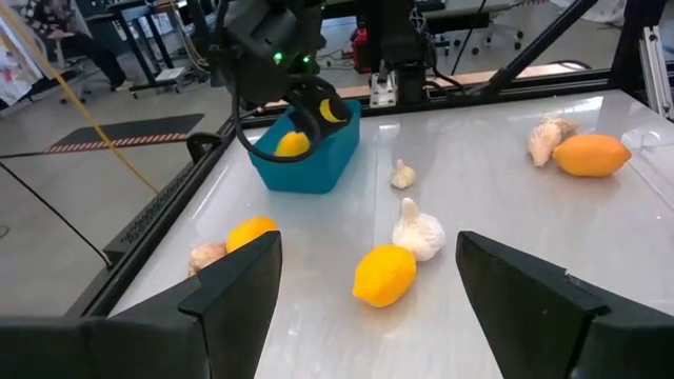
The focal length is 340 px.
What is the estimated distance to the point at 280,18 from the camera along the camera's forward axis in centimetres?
28.8

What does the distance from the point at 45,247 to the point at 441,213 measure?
2388 millimetres

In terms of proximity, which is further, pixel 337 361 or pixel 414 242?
pixel 414 242

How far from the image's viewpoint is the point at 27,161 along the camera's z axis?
3.001m

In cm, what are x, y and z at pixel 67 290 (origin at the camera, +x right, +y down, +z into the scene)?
(-131.5, 47.0, 163.1)

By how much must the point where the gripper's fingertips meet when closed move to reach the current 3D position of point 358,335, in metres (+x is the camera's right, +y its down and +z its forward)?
(0.007, 0.110, 0.199)

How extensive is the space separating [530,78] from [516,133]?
0.186 meters

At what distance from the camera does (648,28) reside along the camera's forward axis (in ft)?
1.754

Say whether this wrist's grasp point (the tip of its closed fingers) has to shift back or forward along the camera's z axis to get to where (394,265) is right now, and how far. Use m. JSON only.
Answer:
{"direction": "forward", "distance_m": 0.205}

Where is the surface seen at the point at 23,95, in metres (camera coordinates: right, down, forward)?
(-3.940, -1.218, 4.211)

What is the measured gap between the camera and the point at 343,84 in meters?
3.183

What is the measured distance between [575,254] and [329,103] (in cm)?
30.2

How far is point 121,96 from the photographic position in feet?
13.634

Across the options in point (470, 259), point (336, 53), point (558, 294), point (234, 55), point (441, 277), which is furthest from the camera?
point (336, 53)

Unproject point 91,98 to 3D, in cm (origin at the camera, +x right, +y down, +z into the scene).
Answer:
(-315.4, -119.9, 428.0)

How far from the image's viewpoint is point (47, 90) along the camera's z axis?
4.636 m

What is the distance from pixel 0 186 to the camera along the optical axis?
106.79 inches

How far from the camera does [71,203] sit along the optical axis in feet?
7.524

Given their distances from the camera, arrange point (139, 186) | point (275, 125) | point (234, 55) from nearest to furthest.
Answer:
point (234, 55) < point (275, 125) < point (139, 186)

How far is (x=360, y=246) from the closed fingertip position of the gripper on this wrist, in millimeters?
292

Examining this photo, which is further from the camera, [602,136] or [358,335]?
[602,136]

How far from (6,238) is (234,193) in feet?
8.104

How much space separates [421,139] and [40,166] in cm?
354.3

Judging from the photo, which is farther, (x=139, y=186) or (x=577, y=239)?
(x=139, y=186)

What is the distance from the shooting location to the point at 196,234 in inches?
18.37

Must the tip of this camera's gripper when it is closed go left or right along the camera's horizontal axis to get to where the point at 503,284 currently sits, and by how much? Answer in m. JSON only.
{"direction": "right", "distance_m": 0.029}

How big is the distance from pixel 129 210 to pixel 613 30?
4344 millimetres
